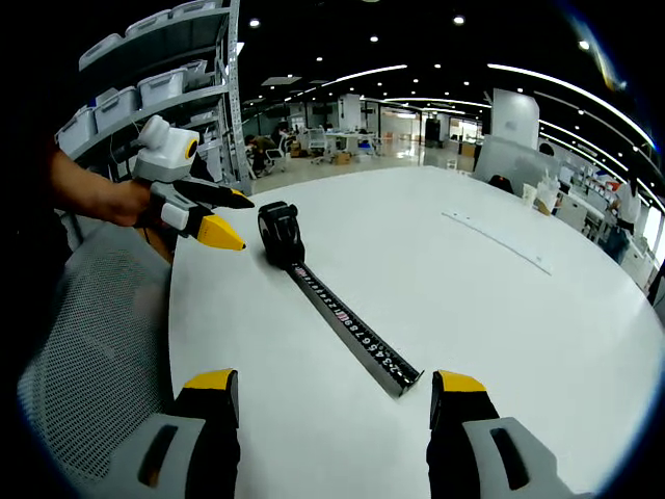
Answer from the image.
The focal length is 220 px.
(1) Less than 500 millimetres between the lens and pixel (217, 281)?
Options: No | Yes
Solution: Yes
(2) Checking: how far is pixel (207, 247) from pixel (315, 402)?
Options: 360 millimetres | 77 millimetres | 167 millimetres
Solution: 360 millimetres
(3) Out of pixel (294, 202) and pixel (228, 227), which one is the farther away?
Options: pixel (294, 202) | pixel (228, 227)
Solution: pixel (294, 202)
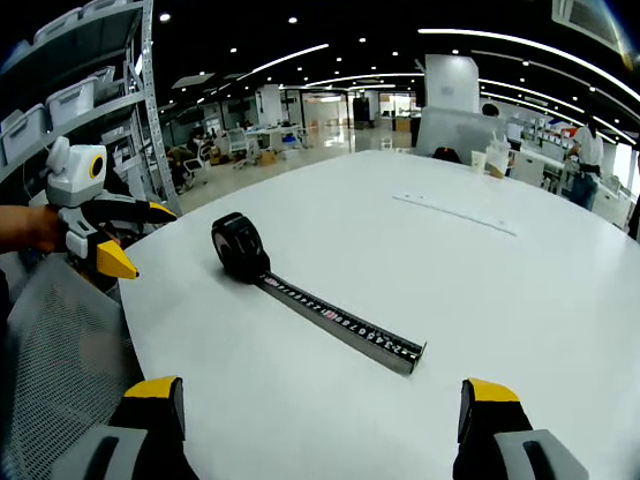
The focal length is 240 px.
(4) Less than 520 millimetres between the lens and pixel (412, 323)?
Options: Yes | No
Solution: Yes
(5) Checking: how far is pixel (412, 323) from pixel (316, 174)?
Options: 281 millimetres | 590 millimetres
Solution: 590 millimetres
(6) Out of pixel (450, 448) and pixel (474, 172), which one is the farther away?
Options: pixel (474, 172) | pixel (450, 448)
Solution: pixel (474, 172)
